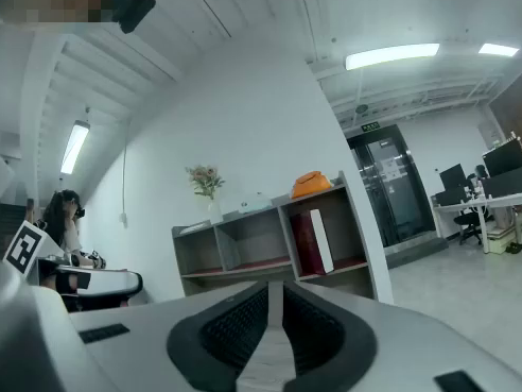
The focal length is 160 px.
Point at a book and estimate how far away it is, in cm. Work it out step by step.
Location: (313, 248)
Opposite edges: (304, 212), (318, 273)
Size in the image = √((318 - 304)² + (273 - 212)²) = 63 px
Real size ≈ 21.8 cm
Depth = focal length × real size / size in the image = 160 × 21.8 / 63 = 55.4 cm
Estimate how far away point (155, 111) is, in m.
1.227
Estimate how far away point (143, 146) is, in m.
1.204
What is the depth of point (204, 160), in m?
0.916
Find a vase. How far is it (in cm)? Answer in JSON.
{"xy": [213, 209], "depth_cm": 74.8}
